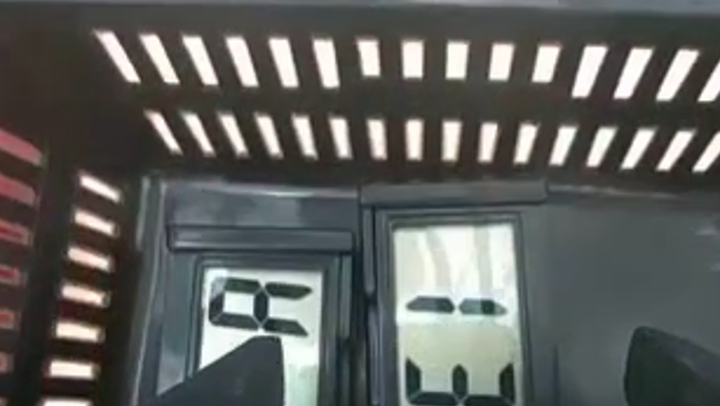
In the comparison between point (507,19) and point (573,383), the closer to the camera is point (507,19).
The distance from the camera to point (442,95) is 127 millimeters.
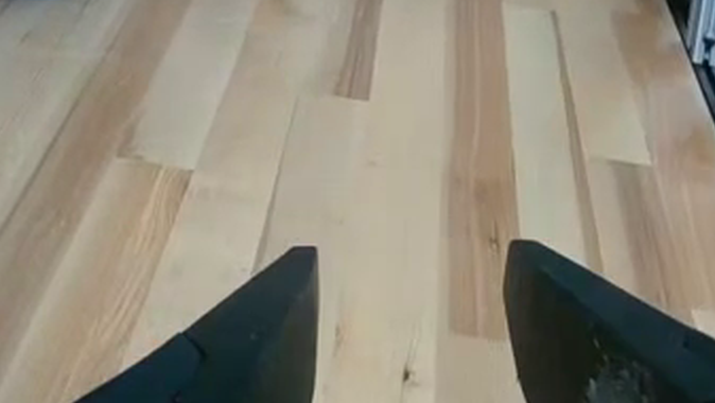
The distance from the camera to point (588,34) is 505 millimeters.
